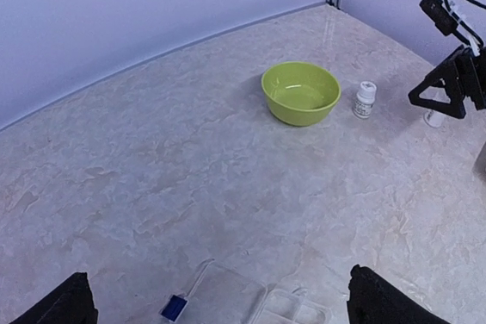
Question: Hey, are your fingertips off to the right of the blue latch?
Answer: Yes.

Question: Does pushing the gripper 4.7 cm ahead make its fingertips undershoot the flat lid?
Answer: Yes.

